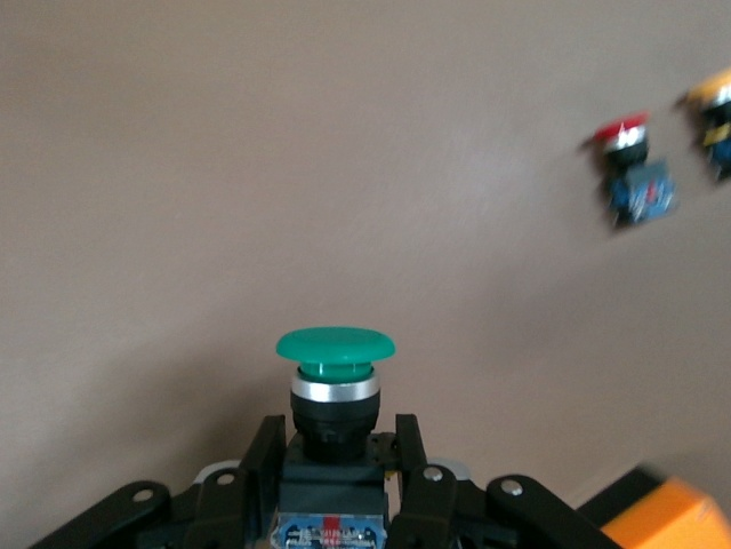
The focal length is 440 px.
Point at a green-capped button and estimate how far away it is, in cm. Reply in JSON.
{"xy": [331, 353], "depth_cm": 13.4}
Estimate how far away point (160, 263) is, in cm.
33.9
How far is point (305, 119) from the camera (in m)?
0.348
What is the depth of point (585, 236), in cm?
35.5
